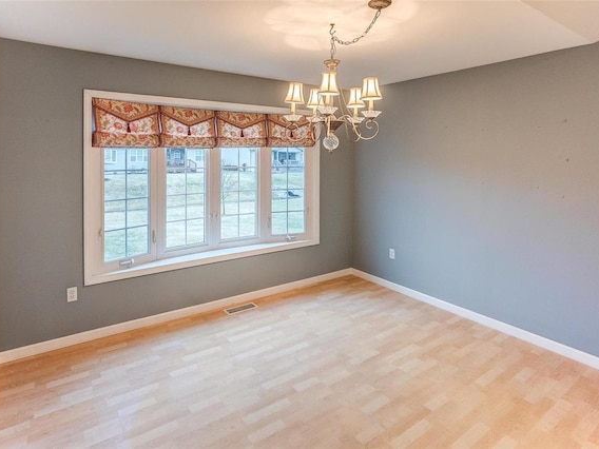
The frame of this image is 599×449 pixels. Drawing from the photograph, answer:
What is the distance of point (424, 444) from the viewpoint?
87.9 inches

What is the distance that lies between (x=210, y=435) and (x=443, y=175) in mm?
3197

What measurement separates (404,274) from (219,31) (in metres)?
3.21

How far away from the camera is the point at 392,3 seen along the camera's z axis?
226 cm

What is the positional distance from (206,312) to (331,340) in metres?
1.35

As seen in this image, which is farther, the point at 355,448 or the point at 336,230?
the point at 336,230

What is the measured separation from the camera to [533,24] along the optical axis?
257 centimetres

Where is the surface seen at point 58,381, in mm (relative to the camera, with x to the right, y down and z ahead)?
(-1680, 1092, 2791)

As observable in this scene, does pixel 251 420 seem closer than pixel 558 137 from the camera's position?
Yes

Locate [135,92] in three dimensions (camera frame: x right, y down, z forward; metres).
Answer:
(-1.41, -1.14, 3.46)

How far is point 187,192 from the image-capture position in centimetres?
402

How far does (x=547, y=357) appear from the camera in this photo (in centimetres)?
325

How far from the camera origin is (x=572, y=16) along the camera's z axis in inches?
97.4

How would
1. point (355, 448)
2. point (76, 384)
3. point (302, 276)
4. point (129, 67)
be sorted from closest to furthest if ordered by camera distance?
point (355, 448) → point (76, 384) → point (129, 67) → point (302, 276)

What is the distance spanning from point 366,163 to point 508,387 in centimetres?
294

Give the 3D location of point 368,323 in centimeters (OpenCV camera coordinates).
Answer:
(66, 94, 384)

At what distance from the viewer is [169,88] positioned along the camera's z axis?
3631mm

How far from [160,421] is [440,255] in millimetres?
3074

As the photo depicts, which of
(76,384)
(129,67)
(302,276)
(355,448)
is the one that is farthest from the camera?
(302,276)

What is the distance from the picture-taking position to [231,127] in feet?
13.4

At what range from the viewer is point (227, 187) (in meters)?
4.30

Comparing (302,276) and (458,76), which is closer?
(458,76)

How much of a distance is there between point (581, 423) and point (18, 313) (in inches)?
155
